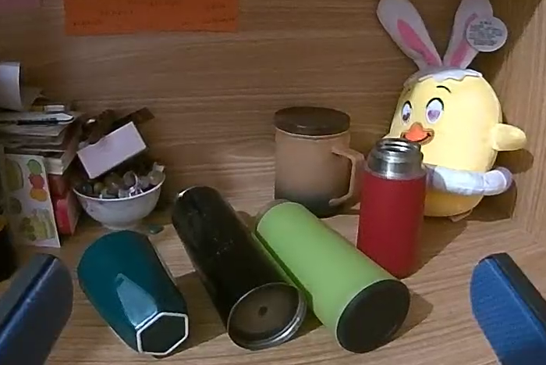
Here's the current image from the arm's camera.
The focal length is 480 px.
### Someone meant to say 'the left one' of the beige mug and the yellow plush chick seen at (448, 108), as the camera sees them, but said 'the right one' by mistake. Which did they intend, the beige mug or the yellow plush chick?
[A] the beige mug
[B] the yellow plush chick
[A] the beige mug

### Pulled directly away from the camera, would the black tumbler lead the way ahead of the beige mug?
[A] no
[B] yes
[A] no

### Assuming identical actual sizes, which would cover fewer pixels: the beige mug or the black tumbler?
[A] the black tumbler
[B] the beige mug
[B] the beige mug

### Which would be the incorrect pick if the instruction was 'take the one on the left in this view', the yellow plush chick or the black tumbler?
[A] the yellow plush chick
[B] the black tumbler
[A] the yellow plush chick

